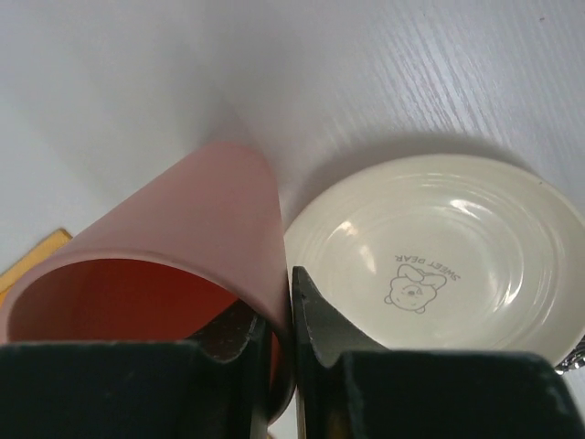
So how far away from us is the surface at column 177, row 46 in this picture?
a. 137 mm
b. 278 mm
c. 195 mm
c
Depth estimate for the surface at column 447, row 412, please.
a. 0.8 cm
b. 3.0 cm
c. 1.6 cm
b
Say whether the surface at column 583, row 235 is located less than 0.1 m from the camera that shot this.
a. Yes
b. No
b
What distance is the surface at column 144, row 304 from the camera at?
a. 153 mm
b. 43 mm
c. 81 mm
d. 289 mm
a
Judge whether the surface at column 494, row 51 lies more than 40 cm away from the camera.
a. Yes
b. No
b
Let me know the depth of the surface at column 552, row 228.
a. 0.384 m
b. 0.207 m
b
